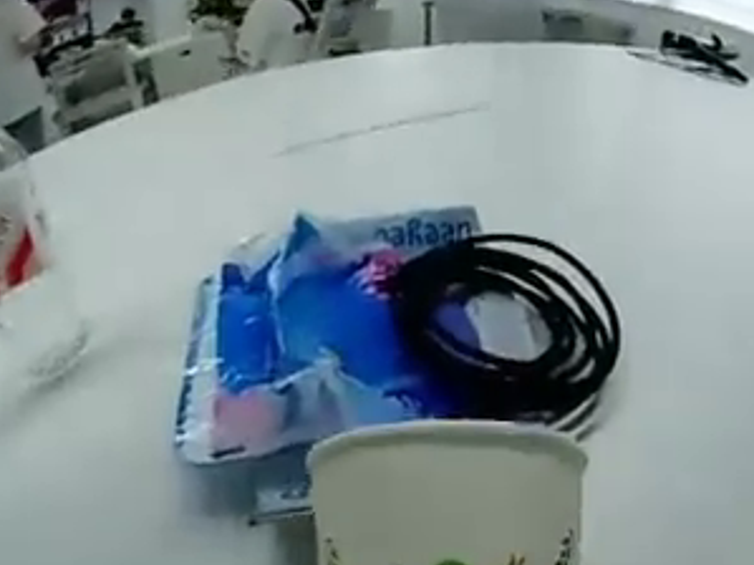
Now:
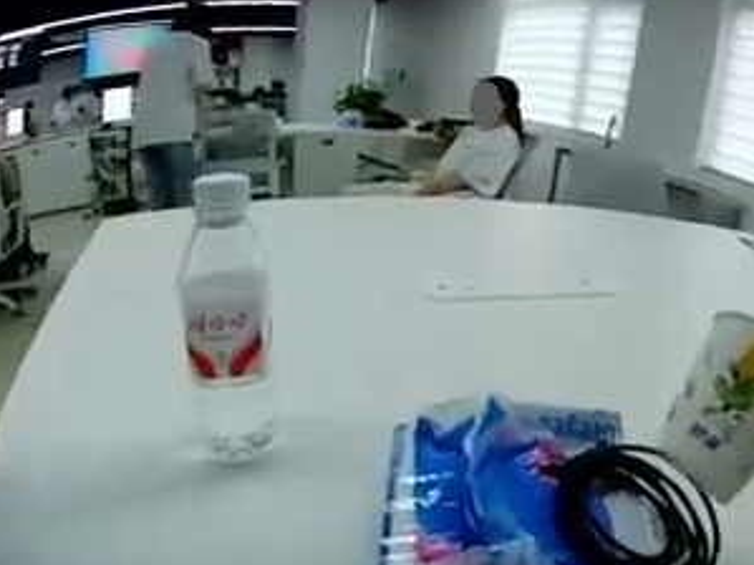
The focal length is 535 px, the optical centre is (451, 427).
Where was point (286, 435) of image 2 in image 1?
[100, 333]
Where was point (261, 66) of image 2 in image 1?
[113, 5]
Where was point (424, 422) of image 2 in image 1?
[231, 268]
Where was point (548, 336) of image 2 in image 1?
[400, 158]
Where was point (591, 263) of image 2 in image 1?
[455, 87]
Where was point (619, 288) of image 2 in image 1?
[486, 103]
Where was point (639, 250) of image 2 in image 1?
[511, 70]
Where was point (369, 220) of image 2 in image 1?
[212, 104]
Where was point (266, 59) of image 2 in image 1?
out of view
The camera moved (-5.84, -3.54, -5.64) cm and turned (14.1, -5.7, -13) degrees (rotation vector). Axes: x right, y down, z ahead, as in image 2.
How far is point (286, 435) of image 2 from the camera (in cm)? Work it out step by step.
Same point in image 1: (100, 333)
Lens distortion: too large to triangulate
Estimated depth ≈ 36.3 cm
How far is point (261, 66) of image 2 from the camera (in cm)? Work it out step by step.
Same point in image 1: (113, 5)
Lens distortion: too large to triangulate
Estimated depth ≈ 531.1 cm
